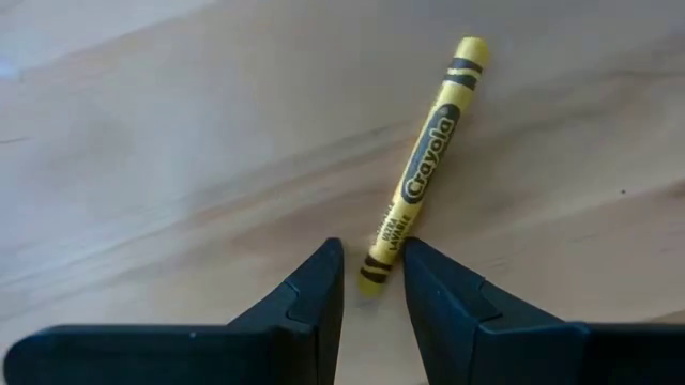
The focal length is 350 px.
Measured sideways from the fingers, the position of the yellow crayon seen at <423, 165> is 1.2 cm to the right.
